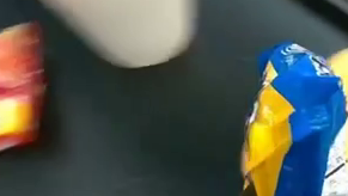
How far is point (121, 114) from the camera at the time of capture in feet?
1.266

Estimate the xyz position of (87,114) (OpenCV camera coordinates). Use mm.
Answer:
(-79, 16, 392)

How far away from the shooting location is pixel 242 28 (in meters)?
0.406

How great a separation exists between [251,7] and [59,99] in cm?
21.4

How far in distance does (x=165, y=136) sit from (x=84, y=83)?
10.2 centimetres

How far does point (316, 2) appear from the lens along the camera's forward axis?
403 mm

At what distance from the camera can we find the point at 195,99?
37.8cm

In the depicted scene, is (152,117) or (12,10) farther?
(12,10)

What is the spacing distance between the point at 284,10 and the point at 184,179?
20.4 centimetres

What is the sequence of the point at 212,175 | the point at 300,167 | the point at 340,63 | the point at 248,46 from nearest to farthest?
the point at 300,167, the point at 340,63, the point at 212,175, the point at 248,46

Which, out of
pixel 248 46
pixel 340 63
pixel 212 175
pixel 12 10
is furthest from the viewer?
pixel 12 10

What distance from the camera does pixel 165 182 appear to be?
34.7 cm

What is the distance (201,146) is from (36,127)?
15.8cm

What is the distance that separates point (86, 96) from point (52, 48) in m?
0.072

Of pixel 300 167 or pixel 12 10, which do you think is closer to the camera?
pixel 300 167

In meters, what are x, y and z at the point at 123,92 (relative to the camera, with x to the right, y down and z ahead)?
(-0.047, -0.004, 0.396)

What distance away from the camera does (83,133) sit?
38.4cm

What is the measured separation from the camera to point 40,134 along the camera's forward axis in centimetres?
39.1

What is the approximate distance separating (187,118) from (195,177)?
57 millimetres

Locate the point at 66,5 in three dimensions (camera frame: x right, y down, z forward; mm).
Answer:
(-77, -67, 314)

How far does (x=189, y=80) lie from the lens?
0.389 metres

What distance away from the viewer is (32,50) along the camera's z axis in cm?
40.3

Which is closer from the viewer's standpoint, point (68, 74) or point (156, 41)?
point (156, 41)
